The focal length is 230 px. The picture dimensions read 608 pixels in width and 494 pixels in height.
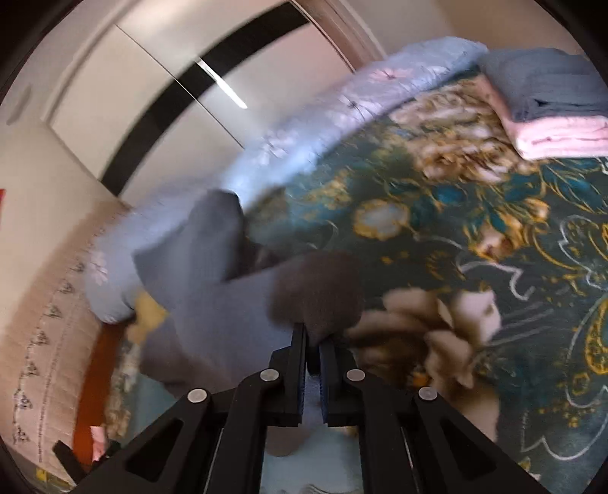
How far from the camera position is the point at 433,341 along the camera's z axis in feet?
0.52

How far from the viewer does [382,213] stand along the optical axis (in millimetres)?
282

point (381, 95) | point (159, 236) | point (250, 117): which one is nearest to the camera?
point (381, 95)

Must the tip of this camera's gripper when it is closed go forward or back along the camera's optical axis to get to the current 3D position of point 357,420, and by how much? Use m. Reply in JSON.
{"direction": "back", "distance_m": 0.064}

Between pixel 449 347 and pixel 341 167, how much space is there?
381 mm

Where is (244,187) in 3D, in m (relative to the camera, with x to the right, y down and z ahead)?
(-0.172, -0.219, 0.594)

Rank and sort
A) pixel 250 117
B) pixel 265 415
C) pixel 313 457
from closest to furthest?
pixel 265 415 → pixel 313 457 → pixel 250 117

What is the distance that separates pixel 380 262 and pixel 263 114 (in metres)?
1.63

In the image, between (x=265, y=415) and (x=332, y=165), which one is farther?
(x=332, y=165)

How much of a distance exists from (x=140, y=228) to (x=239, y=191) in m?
0.53

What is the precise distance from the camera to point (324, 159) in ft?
1.64

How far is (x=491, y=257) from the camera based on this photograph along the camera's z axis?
160 millimetres

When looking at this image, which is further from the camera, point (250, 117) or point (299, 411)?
point (250, 117)

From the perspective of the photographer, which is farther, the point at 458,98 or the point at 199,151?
the point at 199,151

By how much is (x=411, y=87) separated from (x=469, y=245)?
1.695 ft

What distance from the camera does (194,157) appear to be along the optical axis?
145.7cm

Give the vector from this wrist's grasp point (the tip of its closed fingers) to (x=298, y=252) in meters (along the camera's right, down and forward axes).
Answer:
(-0.015, -0.059, 0.217)

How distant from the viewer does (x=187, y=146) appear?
54.70 inches

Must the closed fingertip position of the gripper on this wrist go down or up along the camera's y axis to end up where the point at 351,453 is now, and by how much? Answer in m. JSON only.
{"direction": "down", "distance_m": 0.111}

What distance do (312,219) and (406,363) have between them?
10.78 inches

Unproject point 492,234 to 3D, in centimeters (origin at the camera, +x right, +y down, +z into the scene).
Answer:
(17.2, -3.1, 16.8)

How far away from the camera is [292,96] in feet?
4.40

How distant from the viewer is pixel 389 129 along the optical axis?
409mm

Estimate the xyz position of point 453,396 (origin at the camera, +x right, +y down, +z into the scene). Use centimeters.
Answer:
(10.3, 9.1, 12.4)

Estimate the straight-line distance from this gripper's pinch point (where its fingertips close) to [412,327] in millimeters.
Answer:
100

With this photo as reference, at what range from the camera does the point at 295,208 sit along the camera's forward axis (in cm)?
44.2

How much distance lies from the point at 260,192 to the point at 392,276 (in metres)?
0.44
